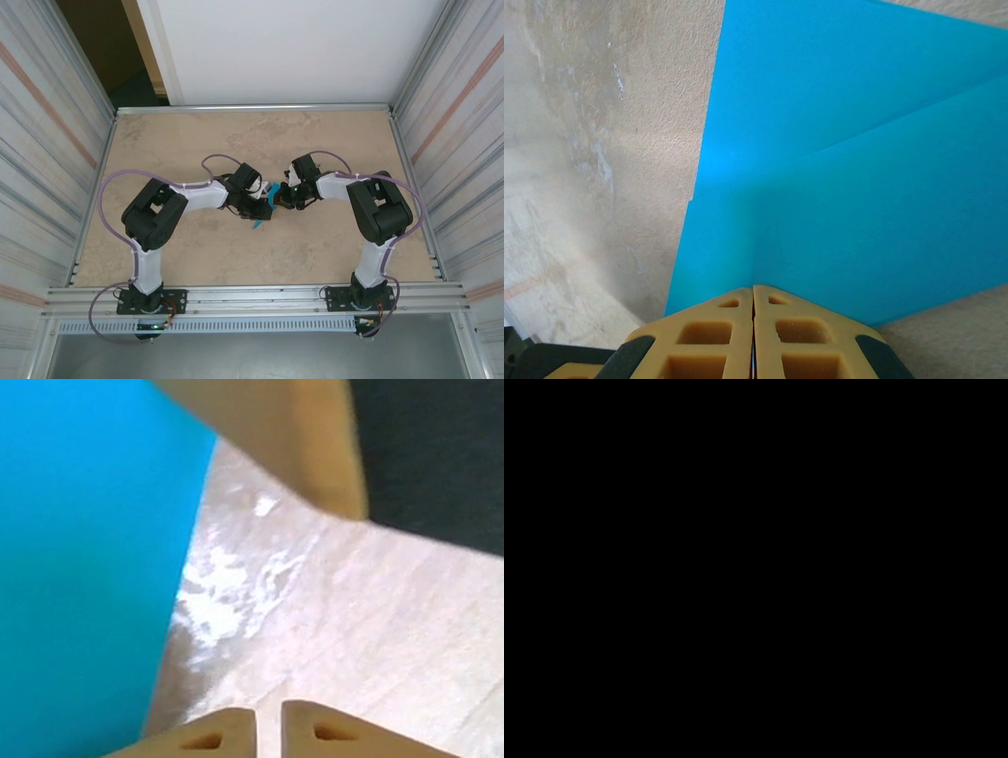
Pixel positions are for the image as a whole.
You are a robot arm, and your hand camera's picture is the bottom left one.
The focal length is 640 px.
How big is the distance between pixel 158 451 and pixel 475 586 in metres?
0.091

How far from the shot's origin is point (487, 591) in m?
0.151

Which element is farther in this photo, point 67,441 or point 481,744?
point 481,744

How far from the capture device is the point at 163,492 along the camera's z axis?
0.089m

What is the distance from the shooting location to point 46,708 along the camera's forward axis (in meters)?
0.087

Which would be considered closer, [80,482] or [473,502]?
[473,502]

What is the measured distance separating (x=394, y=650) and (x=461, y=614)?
0.076 feet

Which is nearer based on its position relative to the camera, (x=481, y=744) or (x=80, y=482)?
(x=80, y=482)

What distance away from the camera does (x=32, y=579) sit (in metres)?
0.080

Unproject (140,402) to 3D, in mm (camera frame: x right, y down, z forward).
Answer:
(-15, -22, 83)

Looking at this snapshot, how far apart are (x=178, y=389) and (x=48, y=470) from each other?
2.0 cm

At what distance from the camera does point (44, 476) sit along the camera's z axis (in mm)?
78

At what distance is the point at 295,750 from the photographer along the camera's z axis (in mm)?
78

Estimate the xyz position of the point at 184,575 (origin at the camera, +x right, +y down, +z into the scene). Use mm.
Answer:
(-10, 1, 96)

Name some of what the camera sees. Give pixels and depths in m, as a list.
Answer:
- paper [22, 518]: 0.077 m

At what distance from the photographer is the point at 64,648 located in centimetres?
8.6

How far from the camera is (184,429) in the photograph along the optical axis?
88 mm

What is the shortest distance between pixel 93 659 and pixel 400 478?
5.3 centimetres
